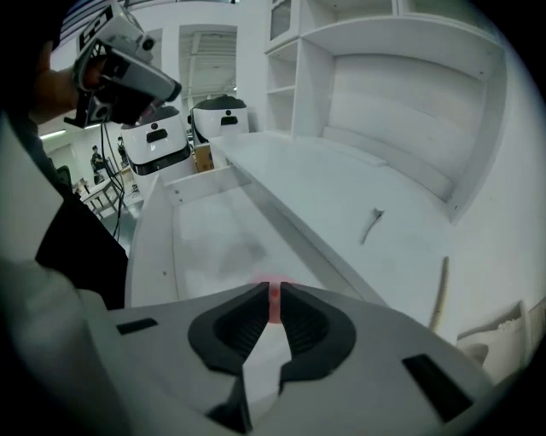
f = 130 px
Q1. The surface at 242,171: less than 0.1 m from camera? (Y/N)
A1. N

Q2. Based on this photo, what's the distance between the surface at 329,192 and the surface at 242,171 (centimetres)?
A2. They're about 19.0 cm apart.

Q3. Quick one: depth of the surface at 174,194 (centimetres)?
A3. Depth: 33.8 cm.

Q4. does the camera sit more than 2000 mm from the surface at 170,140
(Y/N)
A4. N

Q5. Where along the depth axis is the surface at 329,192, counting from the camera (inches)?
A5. Approximately 8.0 in.

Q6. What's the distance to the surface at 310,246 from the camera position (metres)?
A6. Roughly 0.280 m from the viewpoint.

